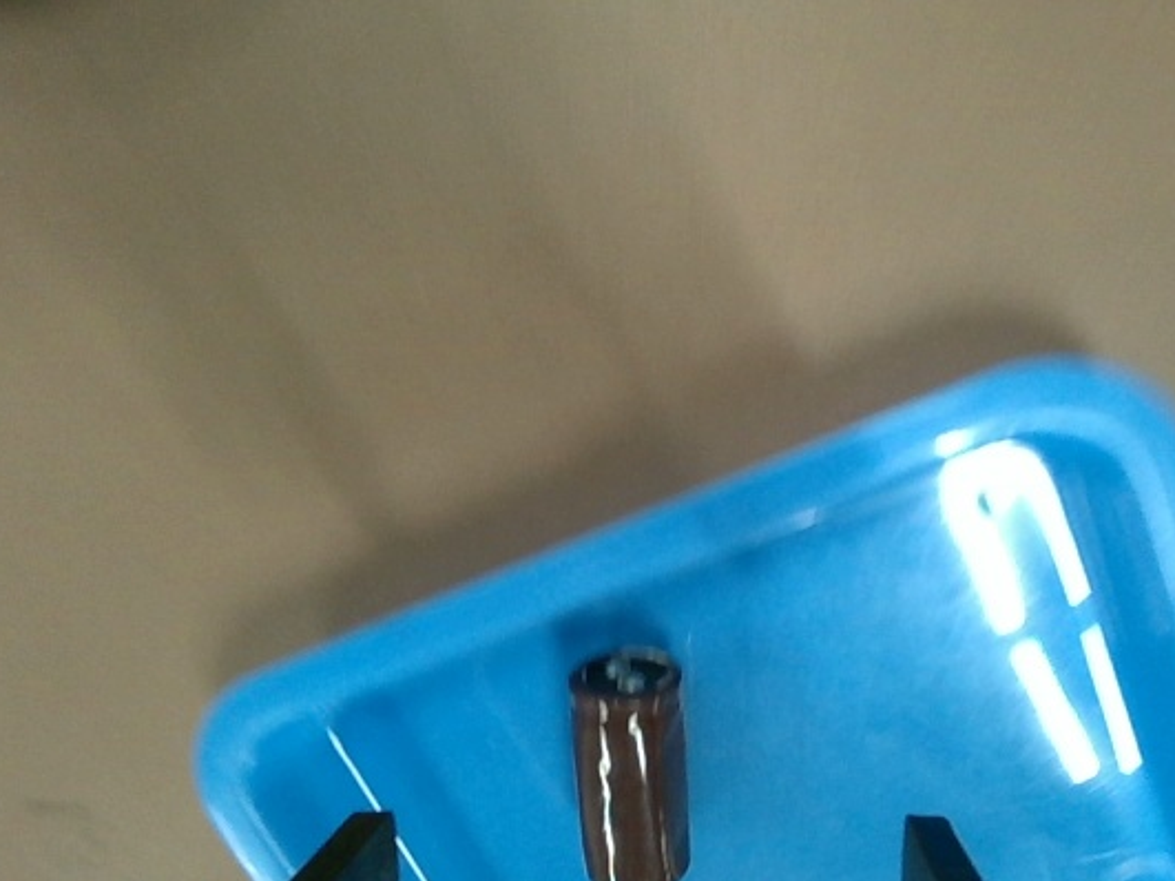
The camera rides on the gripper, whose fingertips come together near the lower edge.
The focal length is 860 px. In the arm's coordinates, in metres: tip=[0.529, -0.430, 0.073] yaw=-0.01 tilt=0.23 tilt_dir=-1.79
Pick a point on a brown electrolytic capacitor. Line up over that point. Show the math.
Brown electrolytic capacitor: at (631, 740)
Where the gripper would land: (668, 744)
Gap right in the picture: about -0.008 m
Gap up in the picture: about 0.003 m
Picture right, in the arm's axes = (cos(yaw), sin(yaw)) = (cos(-0.01), sin(-0.01)) = (1.000, -0.010)
Picture up, in the arm's axes = (-sin(yaw), cos(yaw)) = (0.010, 1.000)
Move = gap right * picture right + gap up * picture up = -0.008 * (1.000, -0.010) + 0.003 * (0.010, 1.000) = (-0.008, 0.003) m
New position = tip + move = (0.529, -0.430) + (-0.008, 0.003) = (0.521, -0.427) m
Distance to move = sqrt((-0.008)^2 + 0.003^2) = 0.009 m
Lined up before moving (within 0.02 m)? 0.009 < 0.02, so yes
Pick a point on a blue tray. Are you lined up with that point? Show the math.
Blue tray: at (965, 612)
Where the gripper would land: (668, 744)
Gap right in the picture: about 0.077 m
Gap up in the picture: about 0.021 m
Picture right, in the arm's axes = (cos(yaw), sin(yaw)) = (cos(-0.01), sin(-0.01)) = (1.000, -0.010)
Picture up, in the arm's axes = (-sin(yaw), cos(yaw)) = (0.010, 1.000)
Move = gap right * picture right + gap up * picture up = 0.077 * (1.000, -0.010) + 0.021 * (0.010, 1.000) = (0.077, 0.020) m
New position = tip + move = (0.529, -0.430) + (0.077, 0.020) = (0.606, -0.410) m
Distance to move = sqrt(0.077^2 + 0.020^2) = 0.080 m
Lined up (within 0.02 m)? 0.080 >= 0.02, so no
